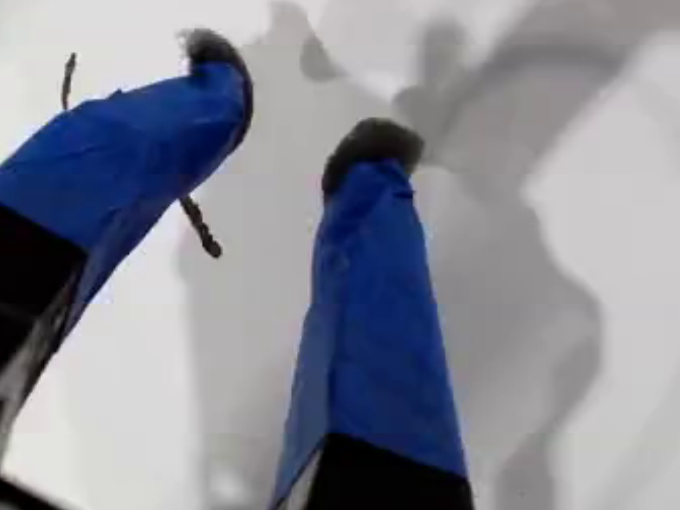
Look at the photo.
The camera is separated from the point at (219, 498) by 0.22 m.
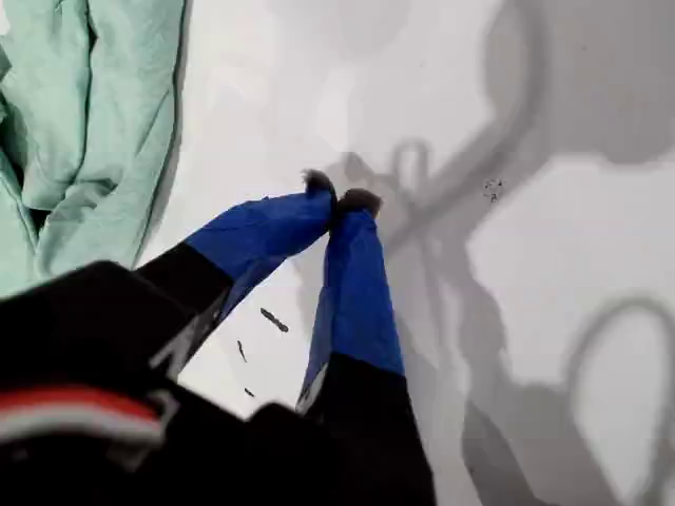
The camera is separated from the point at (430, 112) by 0.17 m.
